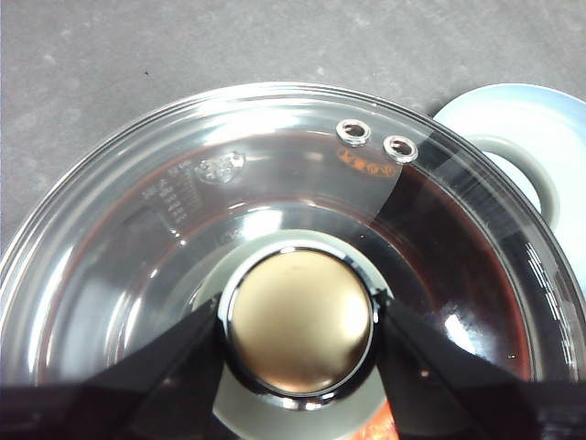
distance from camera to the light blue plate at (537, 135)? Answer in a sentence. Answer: The light blue plate at (537, 135) is at a depth of 14.5in.
